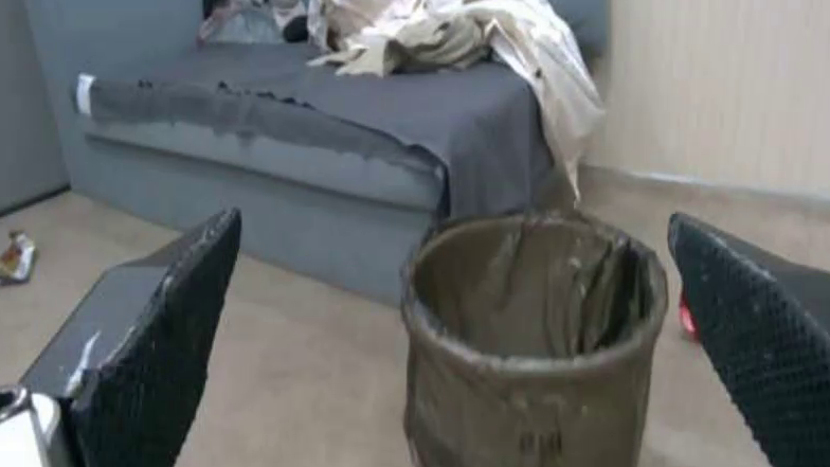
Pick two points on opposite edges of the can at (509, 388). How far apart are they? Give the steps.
True size: about 21.4 cm
Edges: (407, 388), (649, 388)
Apparent size = 649 - 407 = 242 px
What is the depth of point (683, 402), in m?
0.732
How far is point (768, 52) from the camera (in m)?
1.179
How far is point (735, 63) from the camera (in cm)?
121.8
